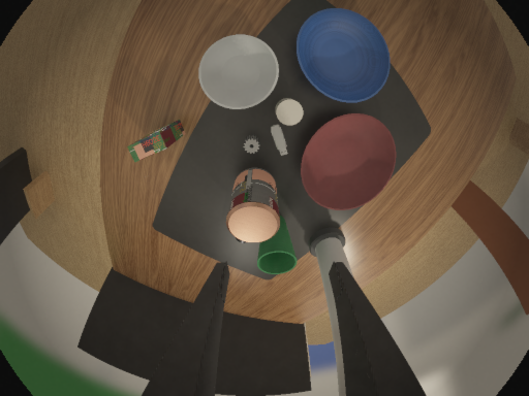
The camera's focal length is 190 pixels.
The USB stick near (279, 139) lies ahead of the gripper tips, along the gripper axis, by 21.2 cm.
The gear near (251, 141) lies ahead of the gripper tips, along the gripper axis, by 19.7 cm.
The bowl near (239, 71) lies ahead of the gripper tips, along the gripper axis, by 21.3 cm.
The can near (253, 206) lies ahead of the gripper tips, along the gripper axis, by 11.3 cm.
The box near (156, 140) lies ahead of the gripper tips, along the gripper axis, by 14.4 cm.
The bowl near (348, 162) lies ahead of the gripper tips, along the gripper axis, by 22.3 cm.
